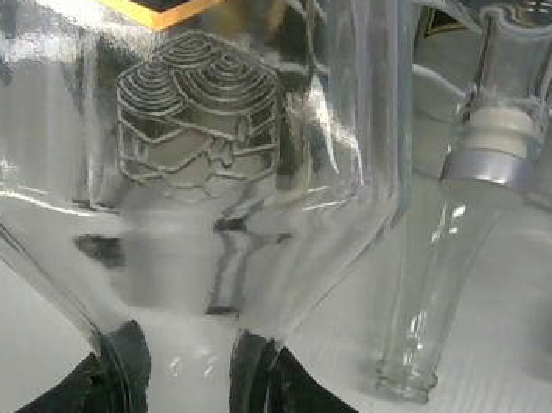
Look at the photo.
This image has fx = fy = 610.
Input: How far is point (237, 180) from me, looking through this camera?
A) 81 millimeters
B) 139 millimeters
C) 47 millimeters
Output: A
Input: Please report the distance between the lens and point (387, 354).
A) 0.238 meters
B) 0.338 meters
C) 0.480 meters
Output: B
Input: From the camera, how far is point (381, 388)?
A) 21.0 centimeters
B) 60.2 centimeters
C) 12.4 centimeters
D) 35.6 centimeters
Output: D
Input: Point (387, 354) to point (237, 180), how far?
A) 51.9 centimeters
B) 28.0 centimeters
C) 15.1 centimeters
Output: B
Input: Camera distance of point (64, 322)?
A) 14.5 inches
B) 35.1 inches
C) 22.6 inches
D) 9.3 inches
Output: A
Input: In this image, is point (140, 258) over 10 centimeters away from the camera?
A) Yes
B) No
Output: B
